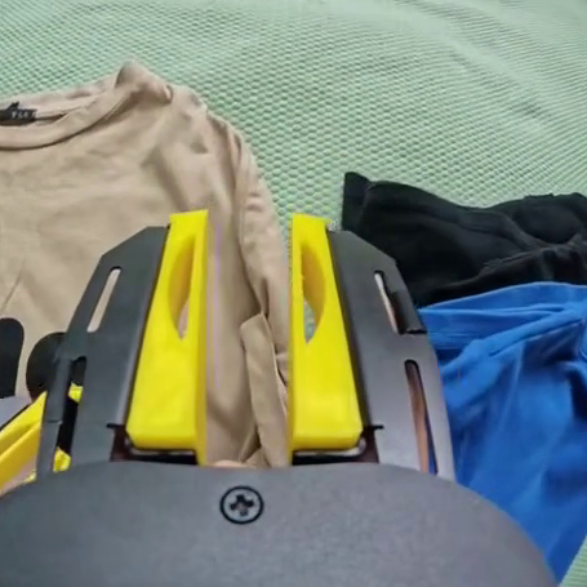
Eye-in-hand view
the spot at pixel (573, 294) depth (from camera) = 9 inches
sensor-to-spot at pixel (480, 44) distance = 15 inches
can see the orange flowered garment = false
